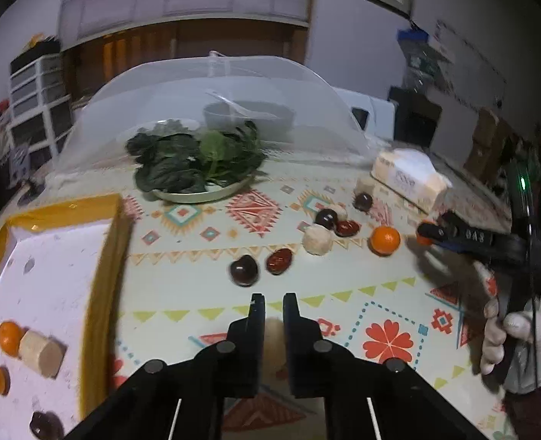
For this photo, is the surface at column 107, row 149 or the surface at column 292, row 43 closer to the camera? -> surface at column 107, row 149
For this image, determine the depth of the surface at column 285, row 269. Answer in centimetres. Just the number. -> 22.2
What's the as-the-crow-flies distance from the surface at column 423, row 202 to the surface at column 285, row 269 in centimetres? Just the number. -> 29.0
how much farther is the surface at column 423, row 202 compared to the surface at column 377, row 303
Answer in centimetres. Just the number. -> 14.1
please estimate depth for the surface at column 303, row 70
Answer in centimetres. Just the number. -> 42.2
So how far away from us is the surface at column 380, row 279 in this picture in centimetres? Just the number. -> 22.9
